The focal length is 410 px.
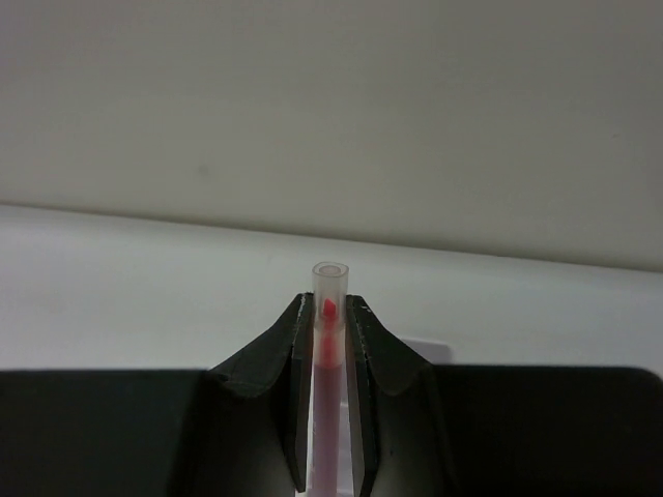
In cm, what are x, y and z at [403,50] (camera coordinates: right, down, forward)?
(6.5, -16.9, 35.0)

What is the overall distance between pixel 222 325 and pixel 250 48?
28.5cm

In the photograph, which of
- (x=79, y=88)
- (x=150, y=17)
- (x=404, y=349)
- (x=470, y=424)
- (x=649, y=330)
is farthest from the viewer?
(x=649, y=330)

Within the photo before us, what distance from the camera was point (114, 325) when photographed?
453 mm

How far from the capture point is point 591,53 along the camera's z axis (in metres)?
0.332

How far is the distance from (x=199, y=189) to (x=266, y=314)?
0.601 feet

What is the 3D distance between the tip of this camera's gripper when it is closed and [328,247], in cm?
37.9

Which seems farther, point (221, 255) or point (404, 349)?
point (221, 255)

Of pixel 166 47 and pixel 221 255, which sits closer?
pixel 166 47

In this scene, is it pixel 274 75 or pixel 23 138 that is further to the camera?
pixel 23 138

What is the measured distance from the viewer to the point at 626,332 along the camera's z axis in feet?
1.476

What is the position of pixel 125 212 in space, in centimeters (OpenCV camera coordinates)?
(-28.2, -4.8, 56.7)

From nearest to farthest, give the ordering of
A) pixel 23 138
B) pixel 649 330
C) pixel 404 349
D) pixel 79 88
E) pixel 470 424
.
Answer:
pixel 470 424, pixel 404 349, pixel 79 88, pixel 649 330, pixel 23 138

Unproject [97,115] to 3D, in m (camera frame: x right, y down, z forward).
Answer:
(-0.252, -0.144, 0.444)

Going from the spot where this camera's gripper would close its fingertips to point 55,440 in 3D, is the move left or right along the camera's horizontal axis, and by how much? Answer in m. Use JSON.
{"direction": "left", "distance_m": 0.021}

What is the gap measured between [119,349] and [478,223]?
435 millimetres

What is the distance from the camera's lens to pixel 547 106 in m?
0.372

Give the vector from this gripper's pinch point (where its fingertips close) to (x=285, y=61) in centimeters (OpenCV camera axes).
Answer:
(-3.9, -19.0, 22.2)

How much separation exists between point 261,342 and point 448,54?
33.4 cm

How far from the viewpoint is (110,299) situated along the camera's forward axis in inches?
18.66

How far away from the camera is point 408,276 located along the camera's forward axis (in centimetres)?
49.9

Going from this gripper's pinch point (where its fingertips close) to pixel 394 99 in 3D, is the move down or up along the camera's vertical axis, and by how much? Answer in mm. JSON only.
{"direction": "up", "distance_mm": 161}

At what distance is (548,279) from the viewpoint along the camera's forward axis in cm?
49.7

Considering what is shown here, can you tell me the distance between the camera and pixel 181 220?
1.847ft

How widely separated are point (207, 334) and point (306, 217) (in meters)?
0.189

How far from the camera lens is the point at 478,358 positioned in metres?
0.431

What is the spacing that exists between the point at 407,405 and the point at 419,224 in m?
0.485
